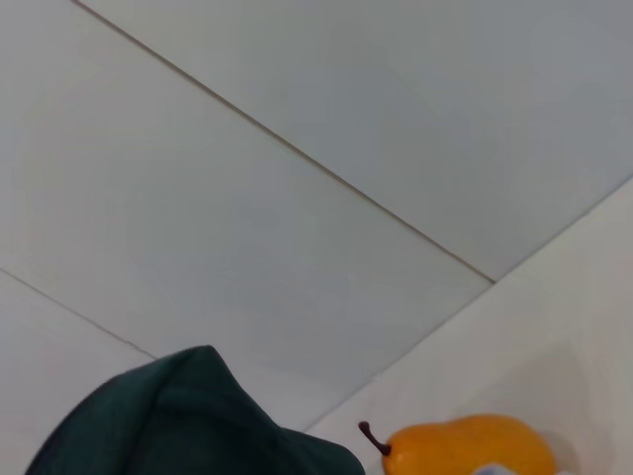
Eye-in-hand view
[request] What's the depth to pixel [599, 357]?
[reply] roughly 0.379 m
[request] For this image, determine the depth of pixel [35, 36].
[reply] roughly 0.468 m
[request] Can you estimate how far pixel [580, 122] is from pixel [444, 60]?
[reply] roughly 0.104 m
[request] How much distance lies between pixel [340, 333] and pixel [76, 52], point to point?
[reply] roughly 0.348 m
[request] Is it the case that pixel [426, 454] is closer to the camera than pixel [76, 52]? Yes or no?
[reply] yes
[request] Depth of pixel [580, 122] from the viewer?
[reply] roughly 0.419 m
[request] What depth does the camera see pixel [444, 60] at?
[reply] roughly 0.411 m
[request] Measure how far pixel [426, 454] and pixel [35, 36] are from each other.
[reply] roughly 0.416 m
